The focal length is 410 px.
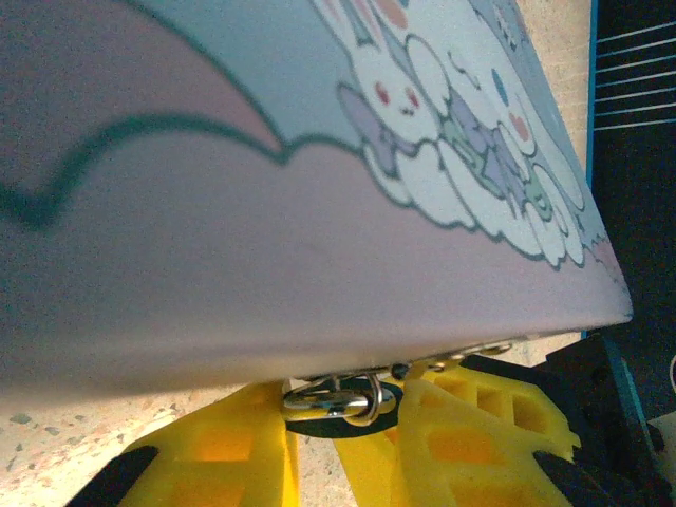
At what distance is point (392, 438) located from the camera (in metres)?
0.108

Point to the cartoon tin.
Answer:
(265, 211)

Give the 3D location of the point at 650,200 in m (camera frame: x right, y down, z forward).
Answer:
(0.407, -0.069, 0.530)

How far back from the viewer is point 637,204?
1.773ft

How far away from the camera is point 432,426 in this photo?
0.230 feet

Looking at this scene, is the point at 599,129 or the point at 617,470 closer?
the point at 617,470

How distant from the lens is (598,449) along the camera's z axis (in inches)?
4.80

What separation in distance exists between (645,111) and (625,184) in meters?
0.093

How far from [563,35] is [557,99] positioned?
68 millimetres

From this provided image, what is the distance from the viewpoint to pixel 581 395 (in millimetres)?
140

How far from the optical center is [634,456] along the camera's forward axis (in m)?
0.120

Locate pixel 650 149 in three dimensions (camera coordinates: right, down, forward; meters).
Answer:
(0.400, -0.133, 0.521)

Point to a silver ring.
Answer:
(336, 399)

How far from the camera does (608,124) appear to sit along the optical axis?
0.547 metres

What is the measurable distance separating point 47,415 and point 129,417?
0.077ft

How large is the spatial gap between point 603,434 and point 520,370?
0.033 m

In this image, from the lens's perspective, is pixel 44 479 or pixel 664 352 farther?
pixel 664 352

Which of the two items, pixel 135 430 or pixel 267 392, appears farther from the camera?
pixel 135 430

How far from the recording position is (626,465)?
120 millimetres
